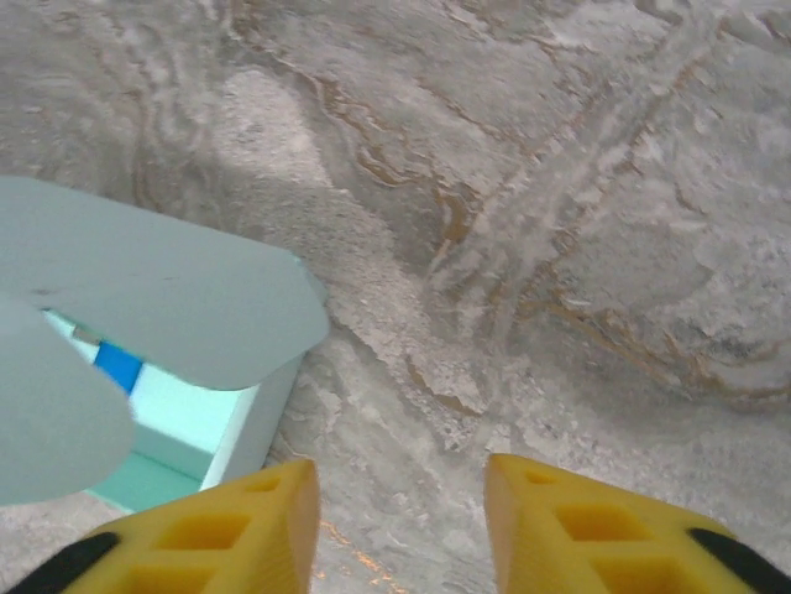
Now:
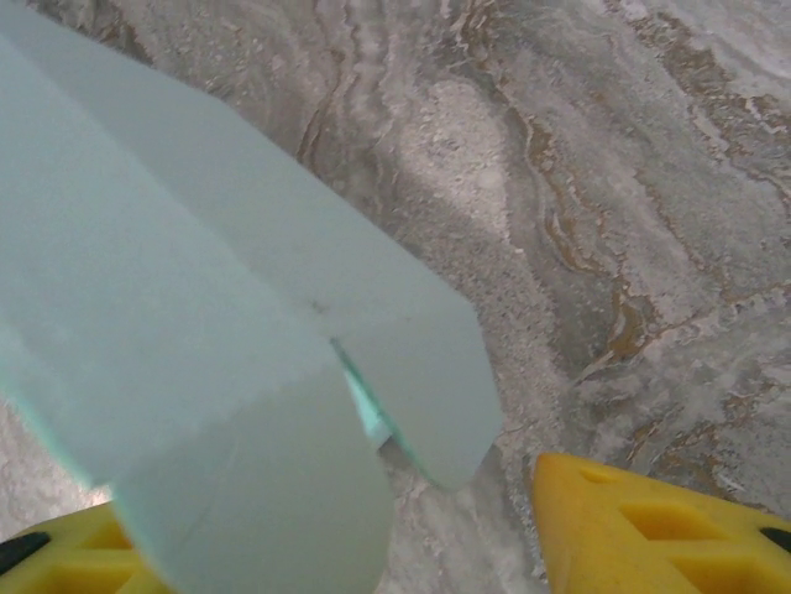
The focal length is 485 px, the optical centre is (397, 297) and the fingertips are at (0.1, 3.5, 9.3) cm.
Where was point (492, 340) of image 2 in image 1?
[347, 275]
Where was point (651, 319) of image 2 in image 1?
[471, 198]
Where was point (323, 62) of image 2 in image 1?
[125, 105]
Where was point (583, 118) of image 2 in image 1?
[360, 54]
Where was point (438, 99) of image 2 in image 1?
[233, 94]
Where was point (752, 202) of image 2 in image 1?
[521, 63]
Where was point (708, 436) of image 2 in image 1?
[548, 272]
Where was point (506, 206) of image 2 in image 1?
[320, 158]
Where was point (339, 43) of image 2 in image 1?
[132, 83]
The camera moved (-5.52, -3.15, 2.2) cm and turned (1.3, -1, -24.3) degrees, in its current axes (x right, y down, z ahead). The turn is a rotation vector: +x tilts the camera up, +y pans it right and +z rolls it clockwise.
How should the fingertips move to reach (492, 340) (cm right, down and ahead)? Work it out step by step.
Match in image 1: (347, 275)
Lens distortion: small
Without the rotation = (347, 275) rotated by (-1.3, 1, 24.3) degrees = (366, 269)
Shift in x = 366 − 492 = -126 px
Pixels from centre = 366 − 397 = -31 px
Depth = (focal length × move right − pixels from centre × move ahead) ÷ shift = (485 × (-5.52) − (-31) × 2.2) ÷ (-126) = (-2677.2 − (-68.2)) ÷ (-126) = -2609 ÷ (-126) = 20.7 cm
Right of the camera = (x − centre x) × depth ÷ focal length = (492 − 397) × 20.7 ÷ 485 = 4.1 cm
Down from the camera = (y − centre y) × depth ÷ focal length = (340 − 297) × 20.7 ÷ 485 = 1.8 cm
From the fingertips = (right, down, depth) − fingertips = (4.1, 1.8, 20.7) − (0.1, 3.5, 9.3) = (4.0, -1.7, 11.4) cm
Between the fingers? no
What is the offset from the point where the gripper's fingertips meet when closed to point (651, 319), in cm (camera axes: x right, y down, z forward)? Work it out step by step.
Match in image 1: (471, 198)
Lens distortion: small
Without the rotation = (471, 198) rotated by (-1.3, 1, 24.3) degrees = (511, 250)
Shift in x = 511 − 651 = -140 px
Pixels from centre = 511 − 397 = 114 px
Depth = (focal length × move right − pixels from centre × move ahead) ÷ shift = (485 × (-5.52) − 114 × 2.2) ÷ (-140) = (-2677.2 − 250.8) ÷ (-140) = -2928 ÷ (-140) = 20.9 cm
Right of the camera ≈ 11.1 cm
Down from the camera ≈ 1.0 cm
From the fingertips = (right, down, depth) − fingertips = (11.1, 1.0, 20.9) − (0.1, 3.5, 9.3) = (11.0, -2.5, 11.6) cm
Between the fingers? no
